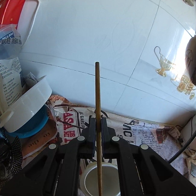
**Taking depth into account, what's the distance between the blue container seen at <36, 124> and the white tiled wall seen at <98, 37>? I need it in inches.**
11.1 in

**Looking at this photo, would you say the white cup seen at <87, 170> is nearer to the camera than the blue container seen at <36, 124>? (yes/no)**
Yes

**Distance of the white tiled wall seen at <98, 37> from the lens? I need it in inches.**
8.0 in

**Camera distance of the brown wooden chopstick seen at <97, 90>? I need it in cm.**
13.8 cm

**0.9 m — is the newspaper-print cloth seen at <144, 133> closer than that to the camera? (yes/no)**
Yes

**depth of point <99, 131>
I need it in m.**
0.113 m

